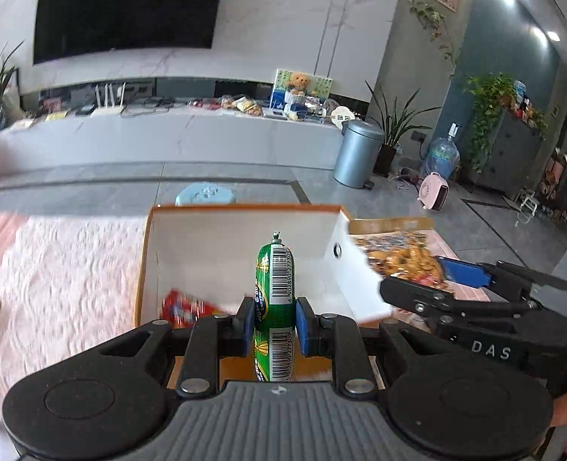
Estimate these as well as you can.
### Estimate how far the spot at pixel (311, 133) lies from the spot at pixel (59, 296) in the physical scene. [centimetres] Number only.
160.8

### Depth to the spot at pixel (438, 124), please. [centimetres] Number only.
209.9

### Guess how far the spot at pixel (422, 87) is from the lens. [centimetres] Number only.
187.4

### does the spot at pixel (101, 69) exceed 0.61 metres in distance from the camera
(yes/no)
yes

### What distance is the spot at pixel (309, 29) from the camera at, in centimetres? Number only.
145.2

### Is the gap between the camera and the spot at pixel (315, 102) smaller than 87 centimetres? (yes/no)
no

